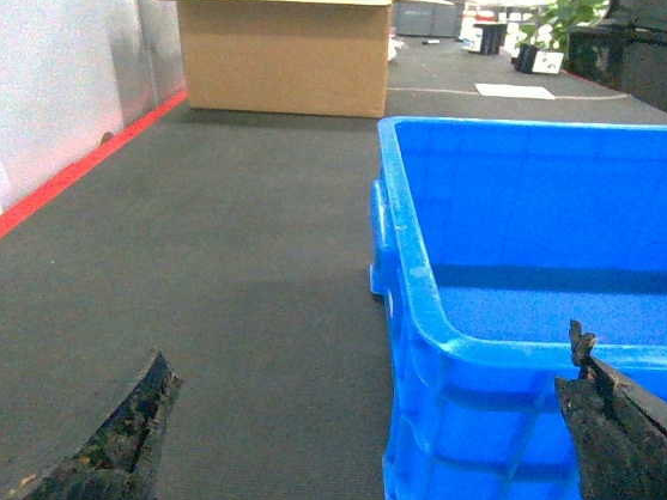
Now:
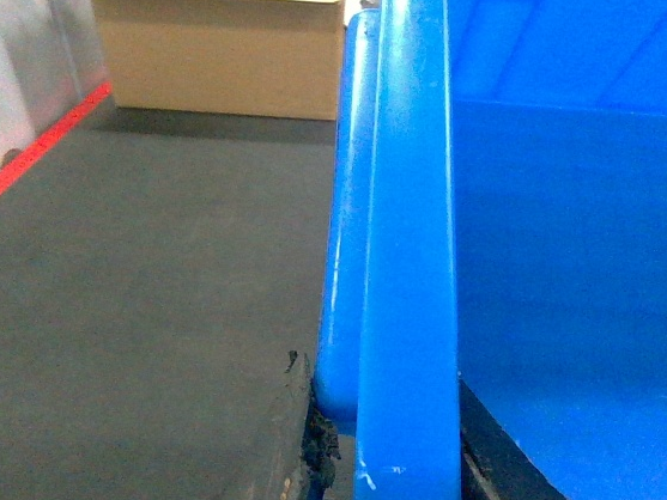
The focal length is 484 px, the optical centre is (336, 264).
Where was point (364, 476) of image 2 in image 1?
moved
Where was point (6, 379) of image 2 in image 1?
[139, 256]
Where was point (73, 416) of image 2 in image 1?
[198, 276]
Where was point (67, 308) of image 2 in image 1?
[177, 220]
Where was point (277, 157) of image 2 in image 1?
[333, 138]
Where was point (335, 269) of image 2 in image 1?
moved
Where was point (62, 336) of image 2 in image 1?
[178, 234]
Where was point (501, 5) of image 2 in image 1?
out of view
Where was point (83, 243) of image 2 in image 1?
[181, 185]
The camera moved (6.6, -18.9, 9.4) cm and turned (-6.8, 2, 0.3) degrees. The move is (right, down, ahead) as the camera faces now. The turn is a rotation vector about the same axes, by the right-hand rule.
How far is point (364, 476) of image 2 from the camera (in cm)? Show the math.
Same point in image 1: it moved, so can't triangulate
Depth: about 6.4 cm
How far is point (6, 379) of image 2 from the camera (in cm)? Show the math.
Same point in image 1: (139, 256)
Lens distortion: small
Without the rotation = (139, 256) rotated by (6.8, -2, -0.3) degrees = (117, 199)
Disparity in y = 199 - 379 = -180 px
Pixels from centre = 199 - 264 = -65 px
Depth = (focal length * move down - pixels from centre * move ahead) / disparity = (484 * (-18.9) - (-65) * 9.4) / (-180) = (-9147.6 - (-611)) / (-180) = -8536.6 / (-180) = 47.4 cm
